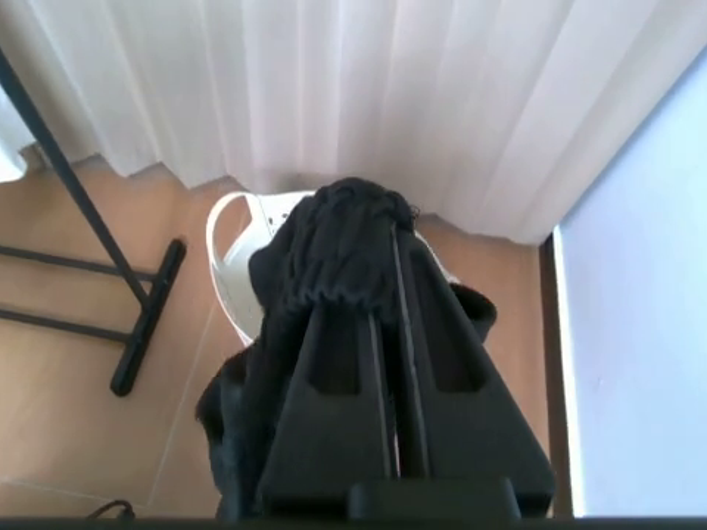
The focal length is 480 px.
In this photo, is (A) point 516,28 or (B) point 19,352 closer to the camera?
(A) point 516,28

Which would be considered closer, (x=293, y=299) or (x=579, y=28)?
(x=293, y=299)

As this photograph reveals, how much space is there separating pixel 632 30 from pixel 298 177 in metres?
0.791

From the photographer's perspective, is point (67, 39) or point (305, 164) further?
point (305, 164)

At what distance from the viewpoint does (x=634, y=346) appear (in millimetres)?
868

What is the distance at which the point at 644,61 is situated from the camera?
2.725ft

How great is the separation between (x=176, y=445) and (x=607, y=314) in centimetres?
92.7

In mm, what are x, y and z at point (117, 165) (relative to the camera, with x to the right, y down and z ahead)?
(-629, -265, 1276)

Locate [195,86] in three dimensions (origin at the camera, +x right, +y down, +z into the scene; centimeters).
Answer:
(-35.2, -40.0, 107.3)

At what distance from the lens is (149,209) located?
1.312 meters

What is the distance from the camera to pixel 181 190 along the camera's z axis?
1356mm

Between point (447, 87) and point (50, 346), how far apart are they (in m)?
1.039

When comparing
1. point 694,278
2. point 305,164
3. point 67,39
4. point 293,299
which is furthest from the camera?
point 305,164

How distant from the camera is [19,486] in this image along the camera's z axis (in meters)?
0.945

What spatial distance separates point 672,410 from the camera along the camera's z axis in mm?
743

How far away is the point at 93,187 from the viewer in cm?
133.3

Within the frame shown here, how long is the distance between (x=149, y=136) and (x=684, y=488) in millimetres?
1320

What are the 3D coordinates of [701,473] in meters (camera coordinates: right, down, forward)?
(0.476, 0.285, 0.664)

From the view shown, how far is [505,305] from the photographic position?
1.261 meters

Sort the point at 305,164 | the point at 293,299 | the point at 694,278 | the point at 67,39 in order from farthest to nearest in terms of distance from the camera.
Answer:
the point at 305,164
the point at 67,39
the point at 694,278
the point at 293,299

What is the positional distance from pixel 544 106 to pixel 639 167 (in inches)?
8.64

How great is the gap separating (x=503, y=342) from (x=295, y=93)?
0.767 m

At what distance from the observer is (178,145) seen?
1.183 m
